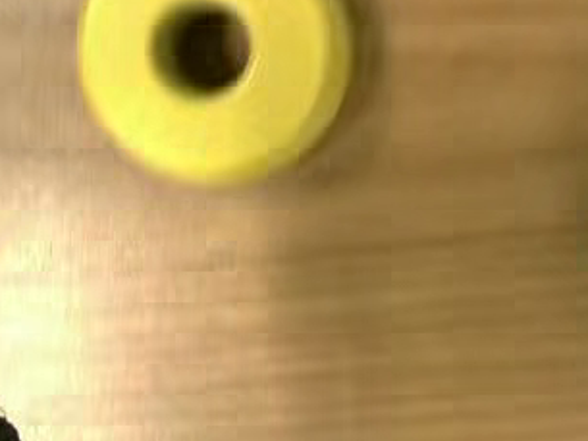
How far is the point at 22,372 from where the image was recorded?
16.3 centimetres

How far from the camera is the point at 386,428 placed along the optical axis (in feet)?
0.514

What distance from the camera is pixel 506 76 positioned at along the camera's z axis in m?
0.145

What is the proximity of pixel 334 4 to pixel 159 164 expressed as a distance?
0.042 meters

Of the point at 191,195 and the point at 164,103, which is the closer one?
the point at 164,103

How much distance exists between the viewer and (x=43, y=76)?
15.4 cm

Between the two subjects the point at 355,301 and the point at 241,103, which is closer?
the point at 241,103

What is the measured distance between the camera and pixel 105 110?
132mm

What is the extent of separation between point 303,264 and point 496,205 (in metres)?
0.041

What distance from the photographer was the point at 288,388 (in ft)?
0.517

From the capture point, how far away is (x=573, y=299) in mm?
149

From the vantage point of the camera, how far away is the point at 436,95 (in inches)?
5.77

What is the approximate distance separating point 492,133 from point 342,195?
0.033 m

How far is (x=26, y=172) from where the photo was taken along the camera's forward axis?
0.515ft

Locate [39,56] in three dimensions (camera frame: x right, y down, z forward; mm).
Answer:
(-50, -33, 153)

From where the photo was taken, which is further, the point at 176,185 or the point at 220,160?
the point at 176,185

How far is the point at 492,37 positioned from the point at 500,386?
0.072m

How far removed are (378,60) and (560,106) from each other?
3.7 cm

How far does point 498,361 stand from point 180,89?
83 mm

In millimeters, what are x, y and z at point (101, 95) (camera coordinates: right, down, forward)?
(-33, -22, 132)

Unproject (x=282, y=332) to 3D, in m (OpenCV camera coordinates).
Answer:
(-0.002, 0.023, 0.156)
